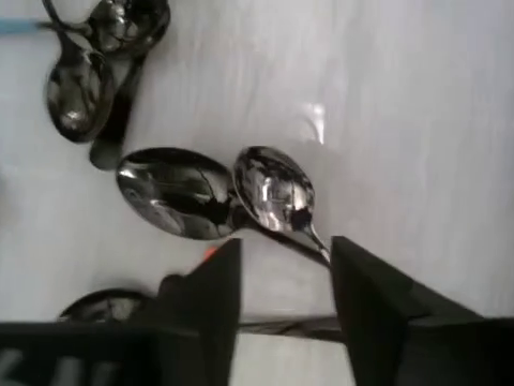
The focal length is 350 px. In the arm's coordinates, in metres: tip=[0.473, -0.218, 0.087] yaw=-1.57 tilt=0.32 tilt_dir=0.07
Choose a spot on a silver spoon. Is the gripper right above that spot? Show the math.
Silver spoon: pixel (276, 181)
Where the gripper would land: (269, 222)
Error right in the picture ≈ 0.001 m
Error up in the picture ≈ 0.023 m
Picture right, in the arm's axes = (cos(yaw), sin(yaw)) = (cos(-1.57), sin(-1.57)) = (0.001, -1.000)
Picture up, in the arm's axes = (-sin(yaw), cos(yaw)) = (1.000, 0.001)
Move = error right · picture right + error up · picture up = 0.001 · (0.001, -1.000) + 0.023 · (1.000, 0.001) = (0.023, -0.001) m
New position = tip + move = (0.473, -0.218) + (0.023, -0.001) = (0.496, -0.219) m
Length of the move = √(0.023² + (-0.001)²) = 0.023 m
Lined up (within 0.02 m)? 0.023 ≥ 0.02, so no
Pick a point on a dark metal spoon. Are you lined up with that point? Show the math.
Dark metal spoon: pixel (174, 182)
Where the gripper would land: (269, 222)
Error right in the picture ≈ -0.048 m
Error up in the picture ≈ 0.022 m
Picture right, in the arm's axes = (cos(yaw), sin(yaw)) = (cos(-1.57), sin(-1.57)) = (0.001, -1.000)
Picture up, in the arm's axes = (-sin(yaw), cos(yaw)) = (1.000, 0.001)
Move = error right · picture right + error up · picture up = -0.048 · (0.001, -1.000) + 0.022 · (1.000, 0.001) = (0.022, 0.048) m
New position = tip + move = (0.473, -0.218) + (0.022, 0.048) = (0.495, -0.170) m
Length of the move = √(0.022² + 0.048²) = 0.053 m
Lined up (within 0.02 m)? 0.053 ≥ 0.02, so no
